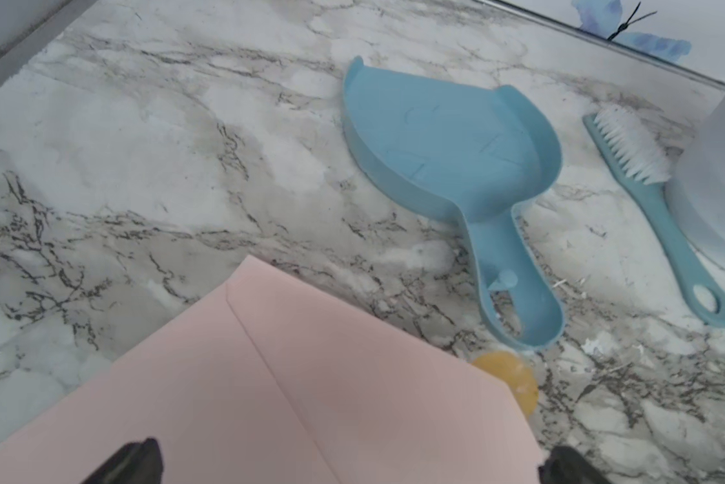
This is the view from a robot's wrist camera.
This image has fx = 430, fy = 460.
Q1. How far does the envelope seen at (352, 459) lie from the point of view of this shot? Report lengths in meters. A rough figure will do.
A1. ~0.17 metres

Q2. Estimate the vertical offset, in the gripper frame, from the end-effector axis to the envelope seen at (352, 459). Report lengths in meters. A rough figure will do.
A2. down 0.07 metres

